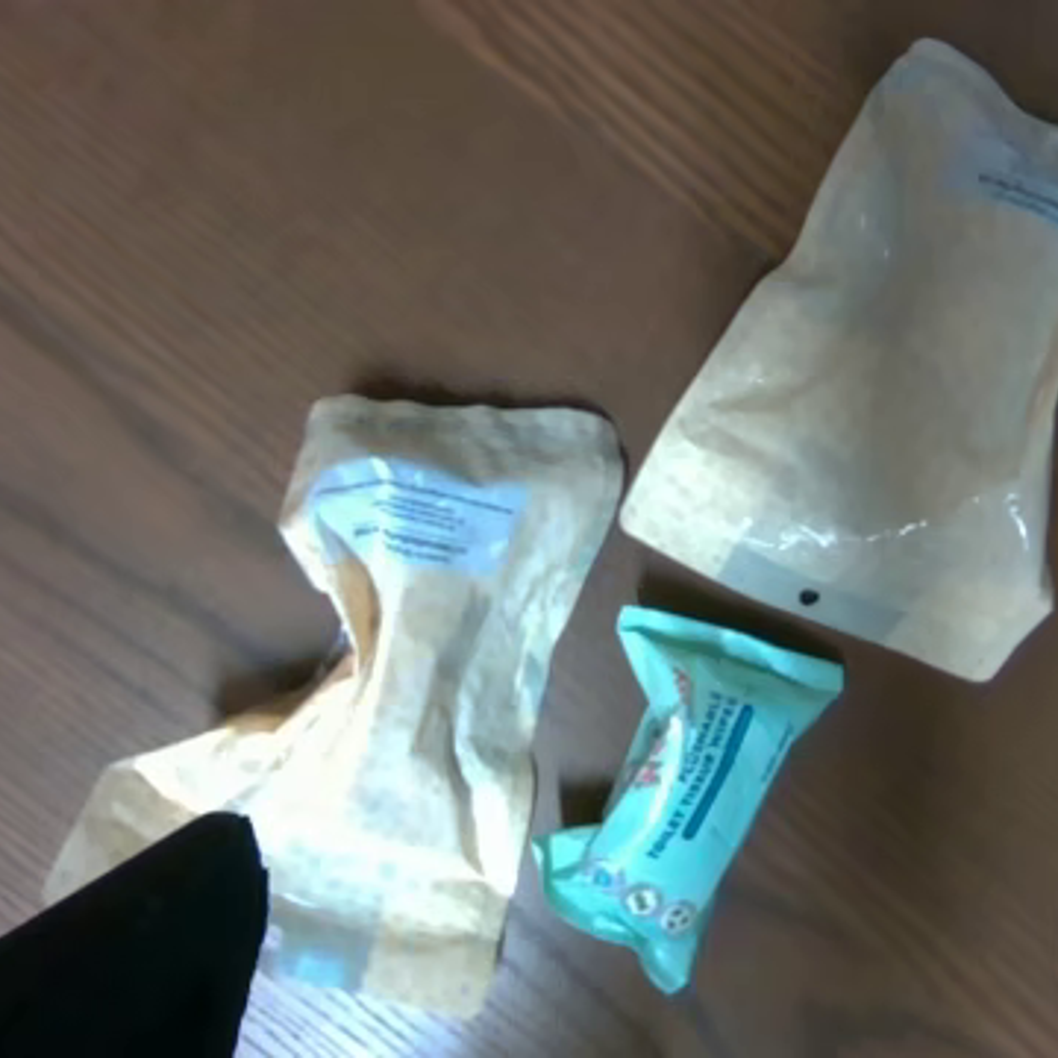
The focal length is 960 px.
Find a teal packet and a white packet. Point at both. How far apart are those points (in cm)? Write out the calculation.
Teal packet: pixel (736, 692), depth ≈ 32.7 cm
White packet: pixel (997, 260), depth ≈ 32.3 cm
Gap in the image plane ≈ 17.2 cm
Depth gap = 32.7 - 32.3 = 0.4 cm
Straight-line distance = √(gap in the image plane² + depth gap²) = √(17.2² + 0.4²) = 17.2 cm
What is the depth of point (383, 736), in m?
0.315
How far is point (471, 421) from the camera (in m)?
0.340
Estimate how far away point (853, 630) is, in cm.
36.3
